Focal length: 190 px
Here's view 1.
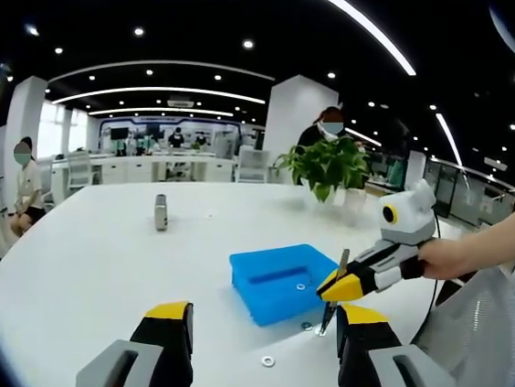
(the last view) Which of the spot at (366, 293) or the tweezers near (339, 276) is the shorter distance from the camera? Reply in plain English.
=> The spot at (366, 293) sits closer.
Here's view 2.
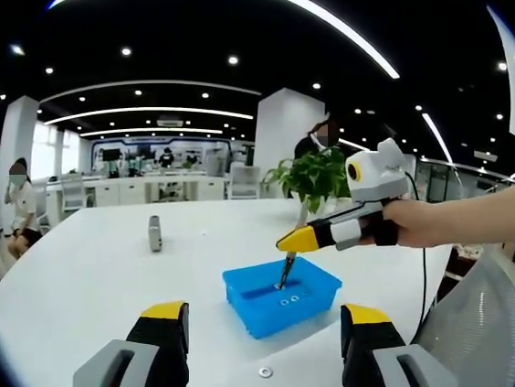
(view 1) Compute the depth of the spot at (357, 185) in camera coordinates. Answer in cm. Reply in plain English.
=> About 68.9 cm.
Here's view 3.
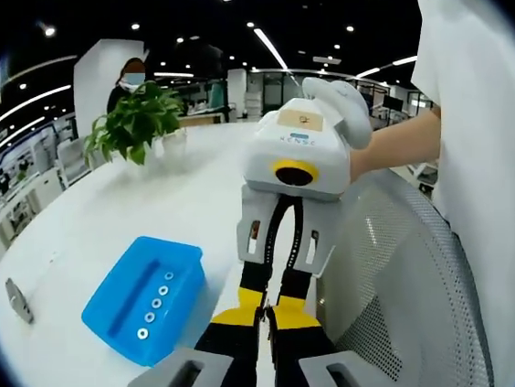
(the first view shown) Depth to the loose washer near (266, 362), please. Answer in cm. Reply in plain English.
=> That's 15.5 cm.
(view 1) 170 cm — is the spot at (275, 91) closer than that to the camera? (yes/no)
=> no
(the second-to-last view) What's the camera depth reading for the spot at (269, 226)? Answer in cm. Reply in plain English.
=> About 72.7 cm.
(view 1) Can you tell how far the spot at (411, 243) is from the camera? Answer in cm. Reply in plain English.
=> Its depth is about 17.0 cm.
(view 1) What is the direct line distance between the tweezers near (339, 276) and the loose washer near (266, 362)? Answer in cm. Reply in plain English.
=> Roughly 13.6 cm in a straight line.
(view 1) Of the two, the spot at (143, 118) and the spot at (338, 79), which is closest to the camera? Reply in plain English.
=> The spot at (338, 79) is in front.
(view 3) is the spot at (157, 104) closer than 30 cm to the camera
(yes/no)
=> no
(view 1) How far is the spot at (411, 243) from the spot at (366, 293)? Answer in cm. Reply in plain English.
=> They're about 8.2 cm apart.
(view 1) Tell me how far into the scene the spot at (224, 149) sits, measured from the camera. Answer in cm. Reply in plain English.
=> I'd say 341.3 cm.
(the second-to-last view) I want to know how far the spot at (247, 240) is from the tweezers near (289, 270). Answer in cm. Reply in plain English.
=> roughly 35.5 cm
